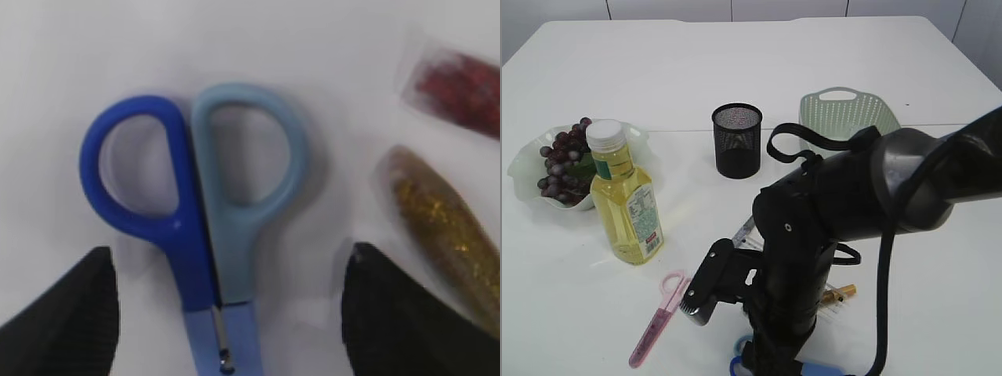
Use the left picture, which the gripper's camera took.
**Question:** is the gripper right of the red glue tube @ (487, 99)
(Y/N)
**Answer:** N

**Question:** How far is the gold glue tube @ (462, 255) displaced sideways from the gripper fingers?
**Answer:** 0.053 metres to the right

